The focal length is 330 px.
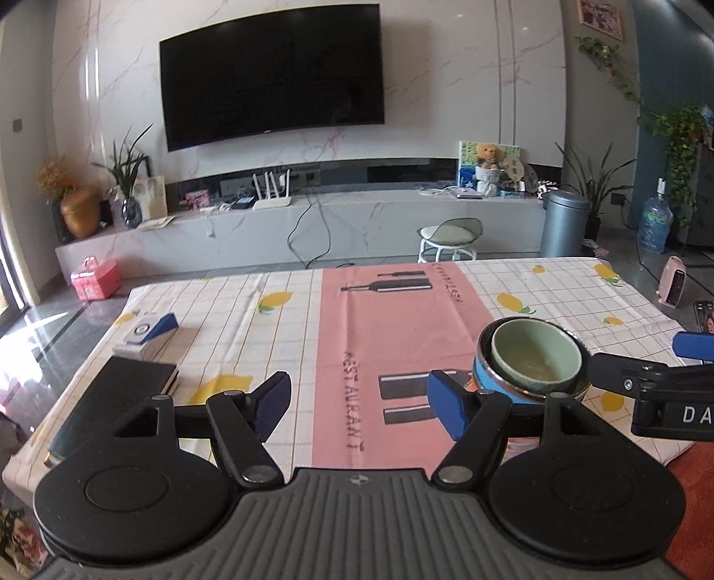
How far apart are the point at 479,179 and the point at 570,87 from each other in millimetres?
944

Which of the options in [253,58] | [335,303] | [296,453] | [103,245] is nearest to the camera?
[296,453]

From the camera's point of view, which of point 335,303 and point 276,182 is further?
point 276,182

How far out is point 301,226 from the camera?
5.180ft

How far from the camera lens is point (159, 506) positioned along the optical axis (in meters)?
0.044

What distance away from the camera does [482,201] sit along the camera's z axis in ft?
5.075

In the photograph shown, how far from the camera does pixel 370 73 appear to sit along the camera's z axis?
52.50 inches

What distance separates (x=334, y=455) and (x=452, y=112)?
5.746 ft

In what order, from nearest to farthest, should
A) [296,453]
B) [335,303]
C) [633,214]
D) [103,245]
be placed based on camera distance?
1. [296,453]
2. [335,303]
3. [103,245]
4. [633,214]

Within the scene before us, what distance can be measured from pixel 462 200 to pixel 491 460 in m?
1.641

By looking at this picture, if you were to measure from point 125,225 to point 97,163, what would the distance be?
0.479m

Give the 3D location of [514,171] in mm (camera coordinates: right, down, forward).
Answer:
(867, -703, 1607)

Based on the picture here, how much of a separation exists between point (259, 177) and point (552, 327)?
166.9cm

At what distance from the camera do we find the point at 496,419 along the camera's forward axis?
0.082 metres

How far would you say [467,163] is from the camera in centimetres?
164.9

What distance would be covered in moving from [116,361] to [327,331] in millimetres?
340

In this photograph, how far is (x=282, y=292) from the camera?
619 mm

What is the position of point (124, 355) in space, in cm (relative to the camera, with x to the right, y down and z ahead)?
(-36.7, 9.0, 42.4)

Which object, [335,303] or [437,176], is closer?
[335,303]

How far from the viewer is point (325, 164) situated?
1666 millimetres

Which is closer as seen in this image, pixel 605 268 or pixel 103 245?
pixel 605 268

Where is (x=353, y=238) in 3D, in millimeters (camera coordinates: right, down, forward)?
(-23, -297, 1623)

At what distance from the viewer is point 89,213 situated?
1.519 metres
